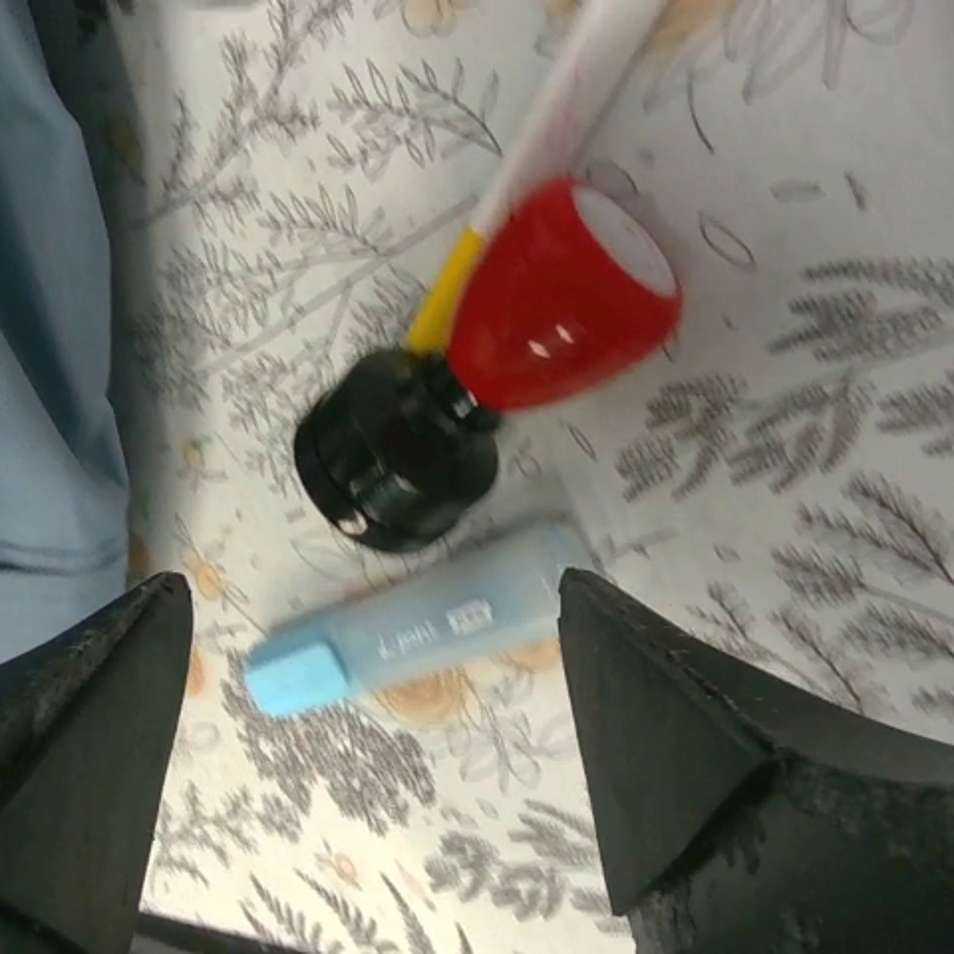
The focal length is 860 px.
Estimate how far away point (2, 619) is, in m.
0.24
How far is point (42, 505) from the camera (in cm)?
21.5
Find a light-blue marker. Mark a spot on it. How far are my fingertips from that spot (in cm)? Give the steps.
Where the fingertips would meet: at (373, 593), depth ≈ 14.9 cm
Light-blue marker: at (420, 640), depth ≈ 20.6 cm
Ahead = object depth − fingertip depth = 20.6 − 14.9 = 5.7 cm
Right of the fingertips ≈ 1.1 cm
Down from the fingertips ≈ 1.9 cm
Distance = √(ahead² + right² + down²) = √(5.7² + 1.1² + 1.9²) = 6.1 cm
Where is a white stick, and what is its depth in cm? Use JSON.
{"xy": [573, 90], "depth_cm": 15.9}
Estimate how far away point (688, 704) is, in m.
0.09
